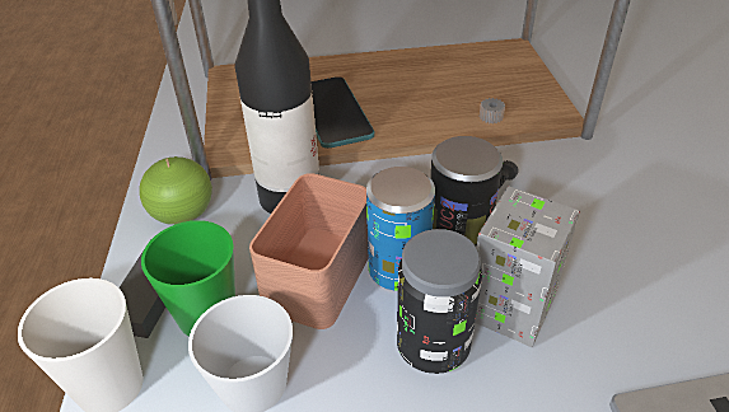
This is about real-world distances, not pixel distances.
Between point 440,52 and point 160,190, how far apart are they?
0.503 m

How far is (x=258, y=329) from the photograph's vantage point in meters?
0.585

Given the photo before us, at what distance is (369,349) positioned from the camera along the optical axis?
0.611m

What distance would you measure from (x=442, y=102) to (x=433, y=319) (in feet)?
1.420

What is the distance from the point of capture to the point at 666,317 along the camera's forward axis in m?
0.628

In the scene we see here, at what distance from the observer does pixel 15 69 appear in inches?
95.30

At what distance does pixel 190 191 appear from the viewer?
27.44 inches

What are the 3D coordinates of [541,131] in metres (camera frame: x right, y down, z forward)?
(0.237, -0.100, 0.828)

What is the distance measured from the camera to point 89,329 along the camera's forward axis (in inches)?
22.68

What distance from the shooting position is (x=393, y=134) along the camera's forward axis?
2.723ft

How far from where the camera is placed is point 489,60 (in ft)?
3.156

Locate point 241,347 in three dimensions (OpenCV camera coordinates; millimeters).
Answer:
(-115, 132, 594)

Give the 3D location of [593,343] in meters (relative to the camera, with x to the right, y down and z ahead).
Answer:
(0.223, 0.134, 0.608)

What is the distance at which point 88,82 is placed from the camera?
234.7 centimetres
